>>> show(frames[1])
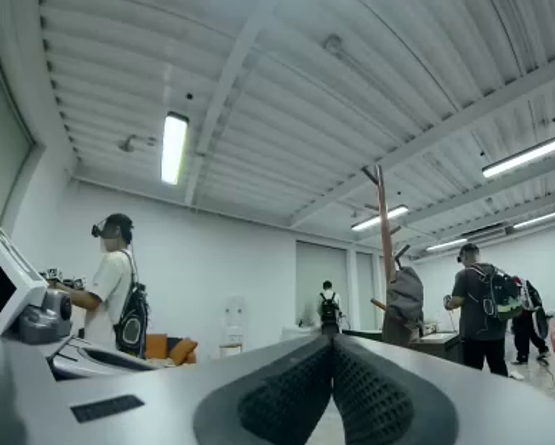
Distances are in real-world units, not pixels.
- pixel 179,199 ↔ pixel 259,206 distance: 5.0 feet
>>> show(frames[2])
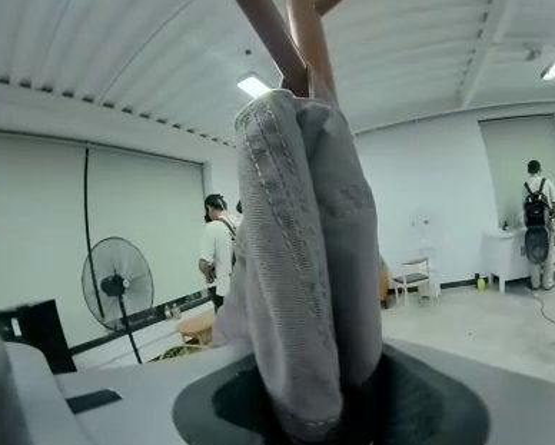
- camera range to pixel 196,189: 12.7 feet
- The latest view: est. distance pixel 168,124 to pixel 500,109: 17.7 feet
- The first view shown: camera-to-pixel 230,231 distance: 14.5 feet
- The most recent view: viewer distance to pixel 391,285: 10.8 feet
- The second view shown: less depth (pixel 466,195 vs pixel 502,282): pixel 502,282
